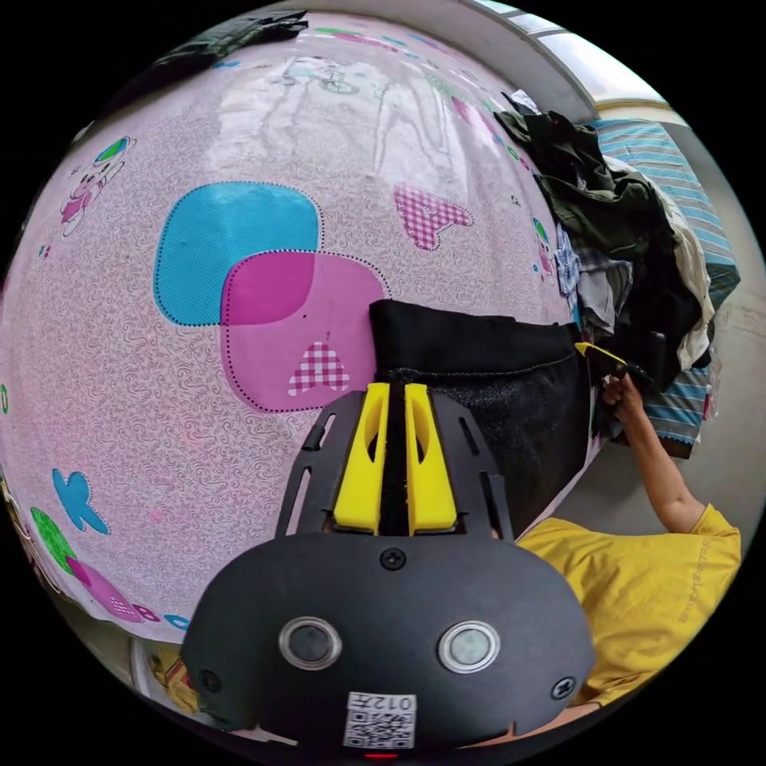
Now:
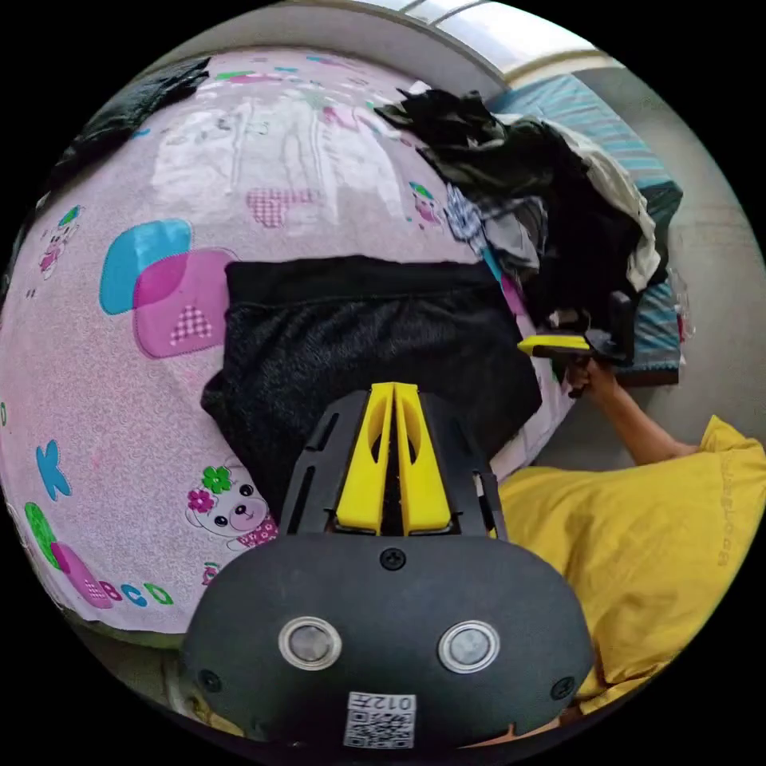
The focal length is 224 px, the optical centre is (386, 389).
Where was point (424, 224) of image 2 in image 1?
[544, 274]
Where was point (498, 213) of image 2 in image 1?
[593, 268]
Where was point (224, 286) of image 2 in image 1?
[367, 322]
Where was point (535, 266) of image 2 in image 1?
[611, 330]
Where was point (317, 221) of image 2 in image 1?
[471, 255]
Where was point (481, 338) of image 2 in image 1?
[564, 407]
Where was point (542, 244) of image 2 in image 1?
[620, 307]
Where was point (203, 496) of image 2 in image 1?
hidden
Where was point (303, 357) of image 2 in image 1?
hidden
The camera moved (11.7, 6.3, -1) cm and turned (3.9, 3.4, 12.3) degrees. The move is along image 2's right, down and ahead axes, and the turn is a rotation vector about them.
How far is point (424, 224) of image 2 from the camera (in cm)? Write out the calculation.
Same point in image 1: (544, 274)
Lens distortion: too large to triangulate
Depth by eye ≈ 29.1 cm
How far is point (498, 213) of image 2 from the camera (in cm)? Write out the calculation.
Same point in image 1: (593, 268)
Lens distortion: too large to triangulate
Depth by eye ≈ 36.3 cm
